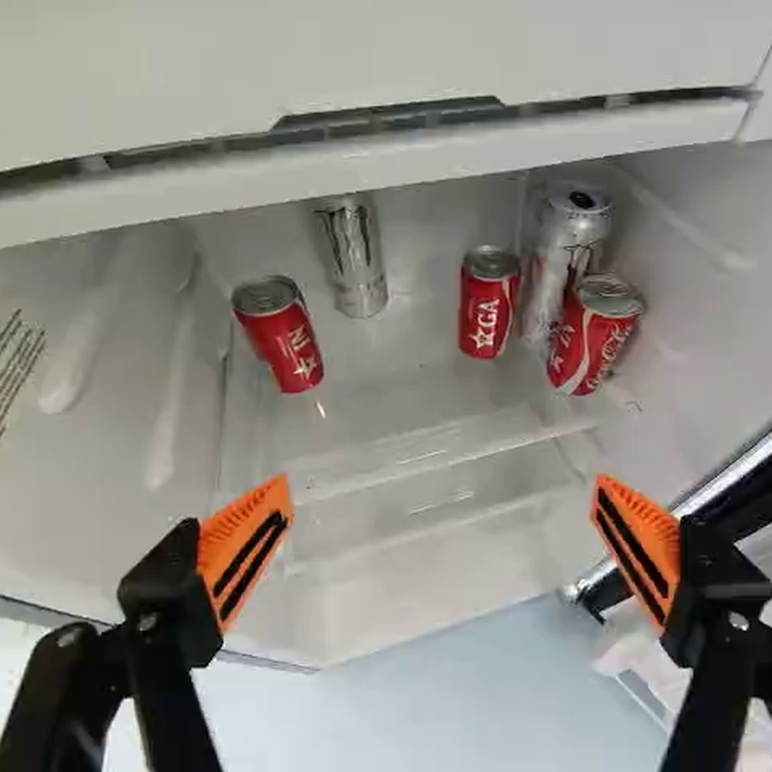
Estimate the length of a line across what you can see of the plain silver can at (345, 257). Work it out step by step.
Real size ≈ 6.0 cm
Opposite edges: (324, 260), (382, 253)
Size in the image = sqrt((382 - 324)^2 + (260 - 253)^2) = 58 px
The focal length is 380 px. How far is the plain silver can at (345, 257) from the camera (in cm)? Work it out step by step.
Distance from the camera = focal length * real size / size in the image = 380 * 6.0 / 58 = 39.3 cm
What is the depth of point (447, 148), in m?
0.16
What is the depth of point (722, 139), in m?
0.18
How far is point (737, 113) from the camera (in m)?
0.17
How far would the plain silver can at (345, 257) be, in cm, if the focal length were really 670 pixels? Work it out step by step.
Distance from the camera = focal length * real size / size in the image = 670 * 6.0 / 58 = 69.3 cm
